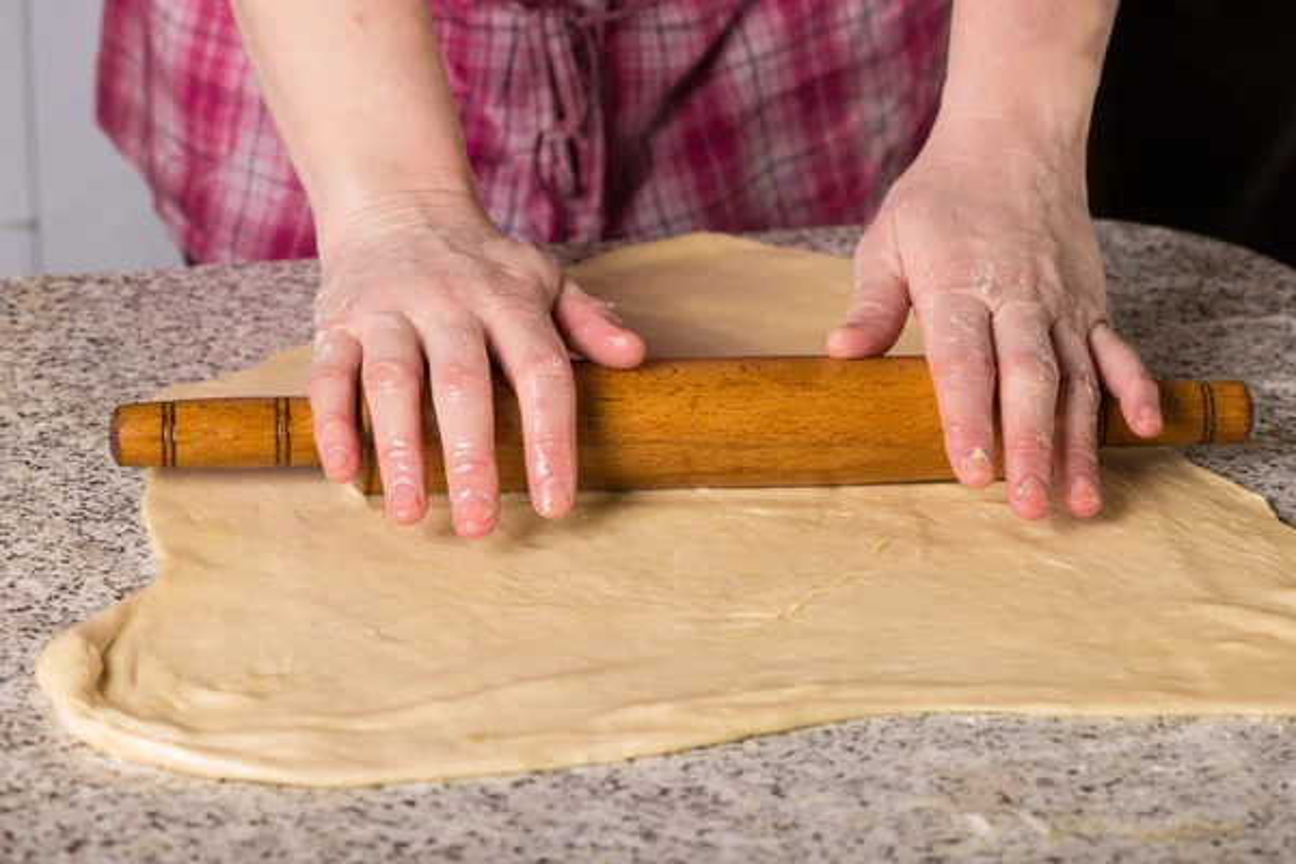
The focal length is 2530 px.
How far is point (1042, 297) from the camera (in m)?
1.001
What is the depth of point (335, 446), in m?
0.922
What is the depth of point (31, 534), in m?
0.942
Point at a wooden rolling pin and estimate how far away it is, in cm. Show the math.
Position in the image: (681, 426)
Edges: (111, 435), (1243, 417)
Apparent span = √((1243 - 111)² + (435 - 417)²) = 1132 px
Physical span ≈ 43.0 cm
Distance = focal length × physical span / apparent span = 2530 × 43.0 / 1132 = 96.1 cm
